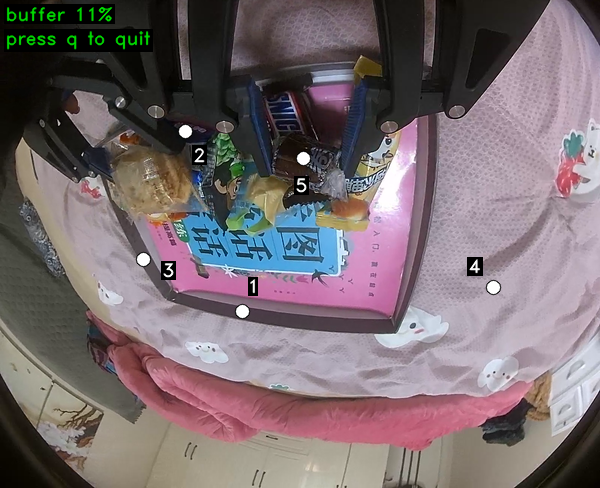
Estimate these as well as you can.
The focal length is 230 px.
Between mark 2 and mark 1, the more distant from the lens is mark 1.
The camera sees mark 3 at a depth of 9.5in.
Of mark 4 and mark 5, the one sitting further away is mark 4.
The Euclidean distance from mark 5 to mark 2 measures 3.1in.
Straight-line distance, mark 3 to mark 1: 5.8in.
